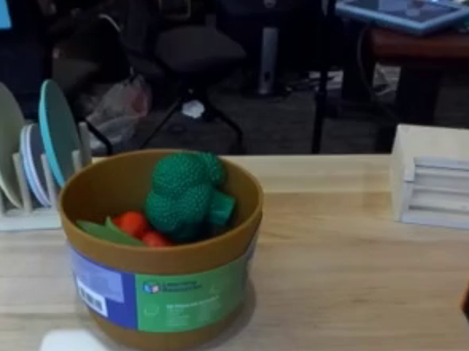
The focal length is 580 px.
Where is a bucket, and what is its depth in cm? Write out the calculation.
Location: (162, 294)
Edges: (70, 250), (251, 250)
Span in pixels = 251 − 70 = 181 px
Physical span ≈ 11.7 cm
Distance from the camera = focal length × physical span ÷ span in pixels = 580 × 11.7 ÷ 181 = 37.5 cm
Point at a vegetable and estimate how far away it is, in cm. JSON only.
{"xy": [188, 202], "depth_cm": 40.9}
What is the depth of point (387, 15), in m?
1.495
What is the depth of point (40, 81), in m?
1.938
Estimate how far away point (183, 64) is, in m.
2.293
